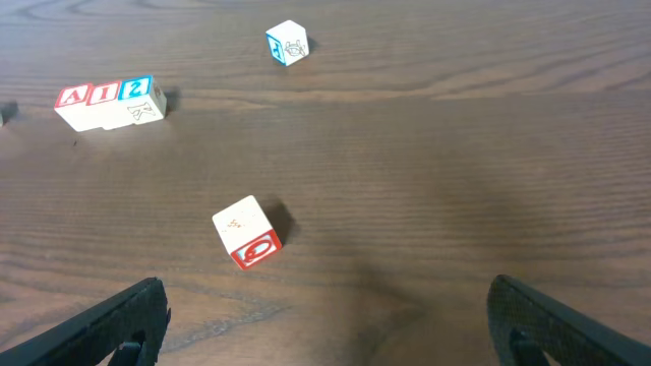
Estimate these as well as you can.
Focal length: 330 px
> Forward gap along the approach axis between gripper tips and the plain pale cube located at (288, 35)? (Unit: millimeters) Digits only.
281
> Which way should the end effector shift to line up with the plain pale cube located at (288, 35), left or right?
left
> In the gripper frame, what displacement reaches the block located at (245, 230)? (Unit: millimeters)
47 left; 39 down; 98 forward
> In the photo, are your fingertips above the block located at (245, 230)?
no
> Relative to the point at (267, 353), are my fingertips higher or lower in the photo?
higher
